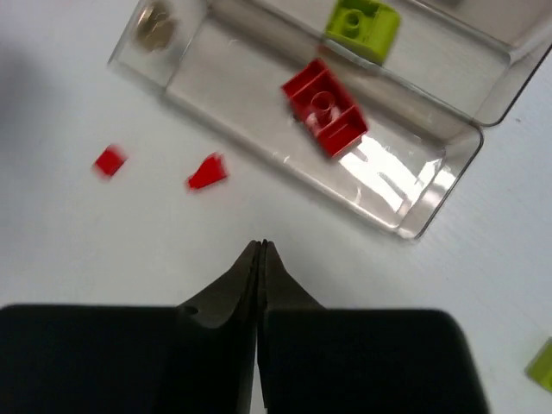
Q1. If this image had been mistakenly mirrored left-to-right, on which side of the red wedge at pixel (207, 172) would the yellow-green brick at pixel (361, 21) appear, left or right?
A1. Left.

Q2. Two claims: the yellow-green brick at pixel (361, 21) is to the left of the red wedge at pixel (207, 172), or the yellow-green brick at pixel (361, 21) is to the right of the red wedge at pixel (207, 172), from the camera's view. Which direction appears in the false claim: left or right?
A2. Left.

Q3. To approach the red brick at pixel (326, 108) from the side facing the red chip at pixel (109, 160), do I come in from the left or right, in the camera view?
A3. Left.

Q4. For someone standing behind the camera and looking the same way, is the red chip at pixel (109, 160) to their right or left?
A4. Left.

